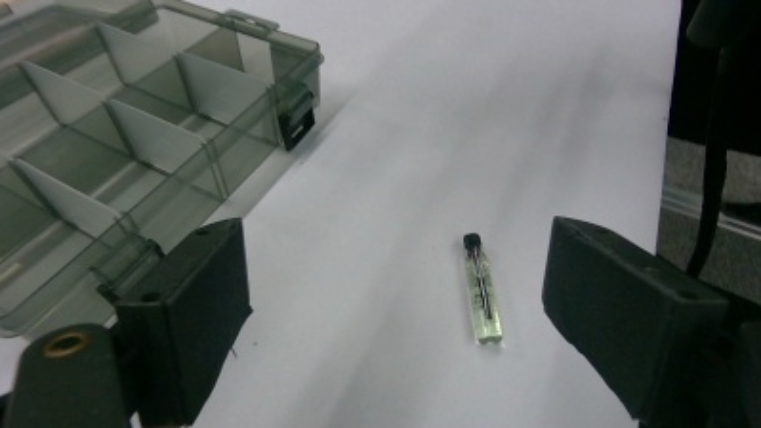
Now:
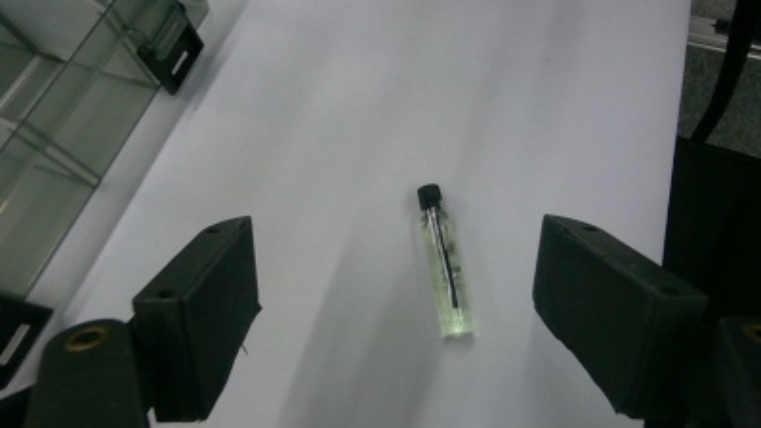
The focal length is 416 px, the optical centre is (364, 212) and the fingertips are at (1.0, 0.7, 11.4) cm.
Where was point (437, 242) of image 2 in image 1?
[477, 272]
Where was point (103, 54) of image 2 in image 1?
[255, 119]
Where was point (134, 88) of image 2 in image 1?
[260, 144]
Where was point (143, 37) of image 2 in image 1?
[287, 108]
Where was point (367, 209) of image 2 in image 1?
[423, 245]
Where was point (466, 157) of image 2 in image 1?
[500, 221]
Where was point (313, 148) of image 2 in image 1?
[385, 200]
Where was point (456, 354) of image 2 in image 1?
[487, 359]
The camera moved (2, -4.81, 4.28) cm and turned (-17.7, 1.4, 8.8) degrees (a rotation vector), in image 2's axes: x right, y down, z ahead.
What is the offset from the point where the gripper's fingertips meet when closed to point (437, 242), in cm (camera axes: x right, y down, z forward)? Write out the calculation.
Match in image 1: (477, 272)
Lens distortion: small
Corrected for the turn = (477, 272) rotated by (17.7, -1.4, -8.8) degrees = (465, 126)
Disparity in y = 126 - 242 = -116 px
Pixels from centre = 126 - 212 = -86 px
Depth = (focal length * move down - pixels from centre * move ahead) / disparity = (416 * (-4.81) - (-86) * 4.28) / (-116) = (-2000.96 - (-368.08)) / (-116) = -1632.88 / (-116) = 14.1 cm
Right of the camera = (x - centre x) * depth / focal length = (437 - 364) * 14.1 / 416 = 2.5 cm
Down from the camera = (y - centre y) * depth / focal length = (242 - 212) * 14.1 / 416 = 1.0 cm
Offset = (right, down, depth) - fingertips = (2.5, 1.0, 14.1) - (1.0, 0.7, 11.4) = (1.5, 0.3, 2.7) cm
Is that point where the fingertips would close? no
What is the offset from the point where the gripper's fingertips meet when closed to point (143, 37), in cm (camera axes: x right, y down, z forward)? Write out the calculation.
Match in image 1: (287, 108)
Lens distortion: small
Corrected for the turn = (287, 108) rotated by (17.7, -1.4, -8.8) degrees = (237, -29)
Disparity in x = 237 - 143 = 94 px
Pixels from centre = 237 - 364 = -127 px
Depth = (focal length * move right - pixels from centre * move ahead) / disparity = (416 * 2 - (-127) * 4.28) / 94 = (832 - (-543.56)) / 94 = 1375.56 / 94 = 14.6 cm
Right of the camera = (x - centre x) * depth / focal length = (143 - 364) * 14.6 / 416 = -7.8 cm
Down from the camera = (y - centre y) * depth / focal length = (37 - 212) * 14.6 / 416 = -6.1 cm
Offset = (right, down, depth) - fingertips = (-7.8, -6.1, 14.6) - (1.0, 0.7, 11.4) = (-8.8, -6.8, 3.2) cm
Is that point where the fingertips would close? no
